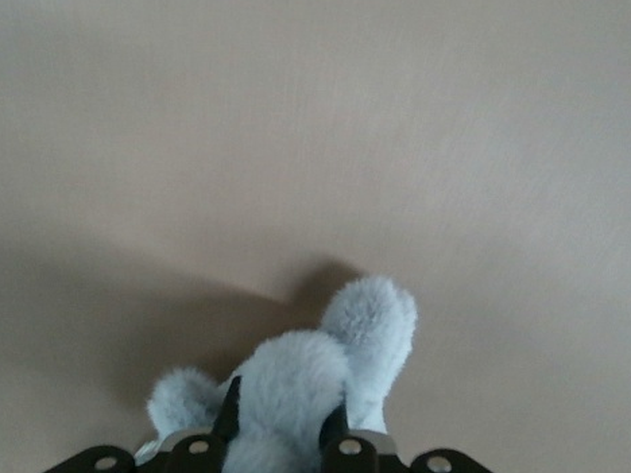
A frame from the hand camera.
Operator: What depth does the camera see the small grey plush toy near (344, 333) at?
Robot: about 0.152 metres
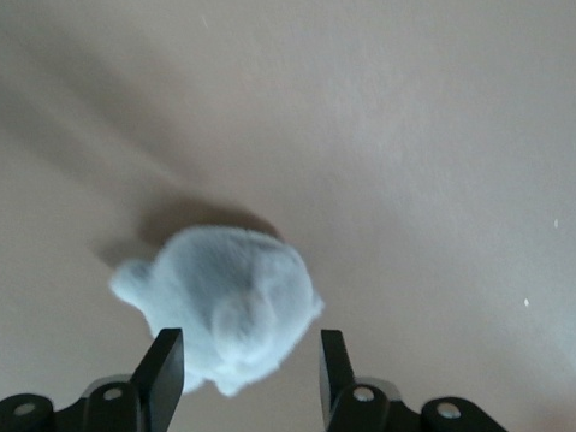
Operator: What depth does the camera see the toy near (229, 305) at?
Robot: about 0.214 metres
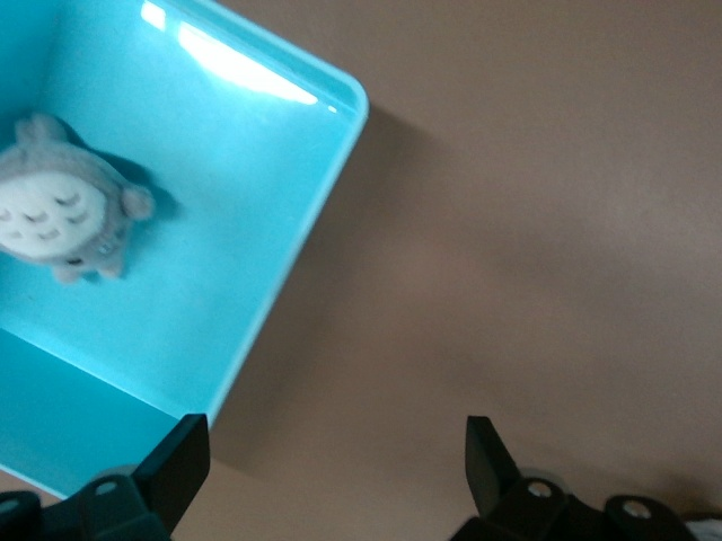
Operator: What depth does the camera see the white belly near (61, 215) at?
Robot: about 0.277 metres
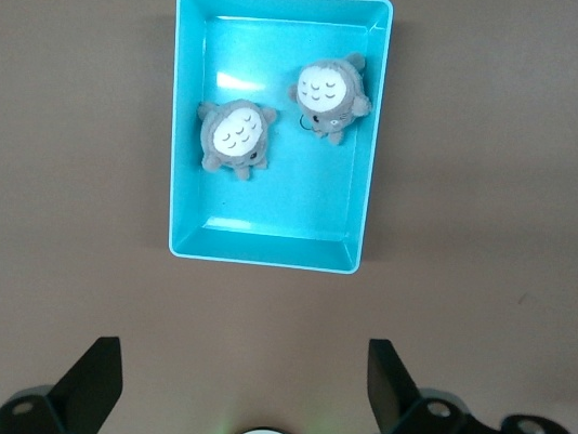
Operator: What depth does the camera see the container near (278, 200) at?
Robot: about 0.614 metres
